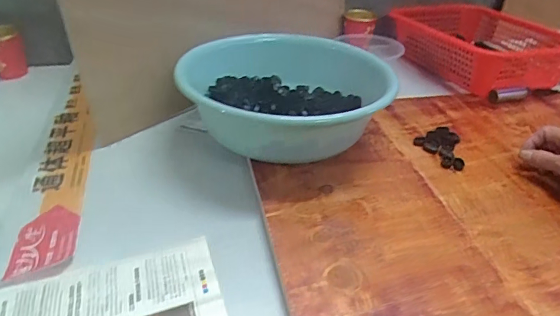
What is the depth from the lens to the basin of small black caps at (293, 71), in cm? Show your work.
Opposite edges: (174, 83), (398, 83)
Real size across the view ≈ 32.9 cm
Size in the image = 398 - 174 = 224 px
Focal length ≈ 430 px
Distance = focal length × real size / size in the image = 430 × 32.9 / 224 = 63.2 cm
